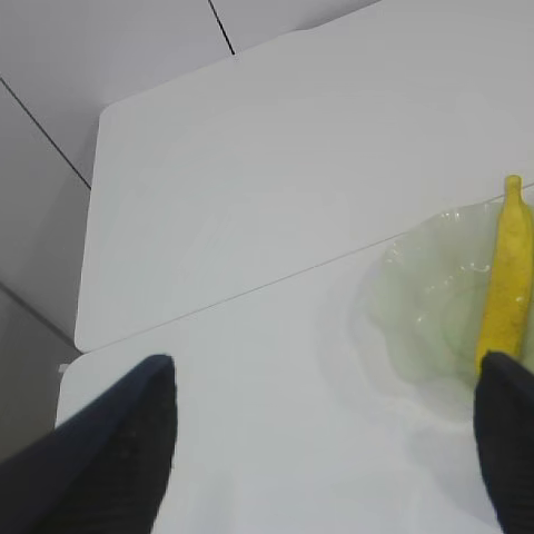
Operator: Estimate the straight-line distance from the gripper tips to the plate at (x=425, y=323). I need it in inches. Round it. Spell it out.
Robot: seventeen inches
